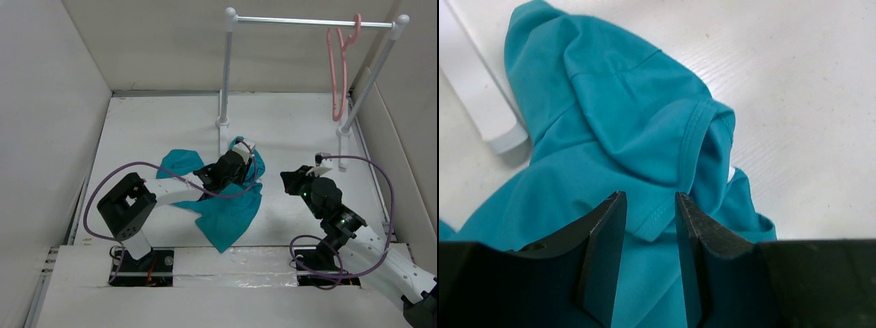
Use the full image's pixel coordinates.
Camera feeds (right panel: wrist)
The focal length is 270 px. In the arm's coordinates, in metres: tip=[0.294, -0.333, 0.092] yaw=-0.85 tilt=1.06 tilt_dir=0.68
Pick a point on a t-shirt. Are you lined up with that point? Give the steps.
T-shirt: pixel (624, 116)
Where the gripper would land if lowered straight down: (646, 200)
Error right in the image ≈ -0.018 m
Error up in the image ≈ 0.066 m
Image right, in the arm's axes = (cos(yaw), sin(yaw)) = (cos(-0.85), sin(-0.85)) = (0.660, -0.751)
Image up, in the arm's axes = (-sin(yaw), cos(yaw)) = (0.751, 0.660)
Move = error right × image right + error up × image up = -0.018 × (0.660, -0.751) + 0.066 × (0.751, 0.660) = (0.038, 0.057) m
Goal = tip + move = (0.294, -0.333) + (0.038, 0.057) = (0.332, -0.276) m
Length of the move = √(0.038² + 0.057²) = 0.069 m
Lined up (within 0.02 m)? 0.069 ≥ 0.02, so no
